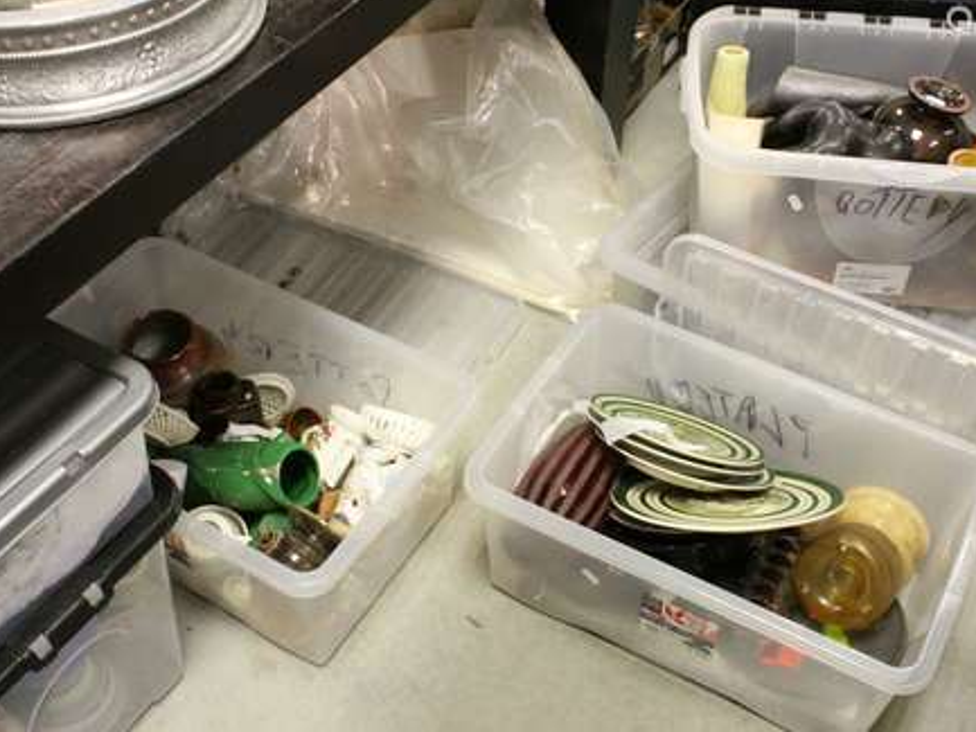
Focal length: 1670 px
The depth of the small ceramic pot at (x=251, y=474) is 2.01 meters.
Looking through the camera, the clear plastic storage tub at (x=321, y=384) is about 2.23 meters away.
From where the picture was taken, the surface at (x=868, y=174) is about 2.04 meters away.
The range from the camera to the surface at (x=400, y=377) is 2.17 meters.
The camera's distance to the surface at (x=264, y=323) comes out to 2.23 meters.
The surface at (x=341, y=19) has a depth from the camera of 1.80 meters.
The direct distance between the surface at (x=264, y=323) and the clear plastic storage tub at (x=321, y=384) works out to 0.11 meters.
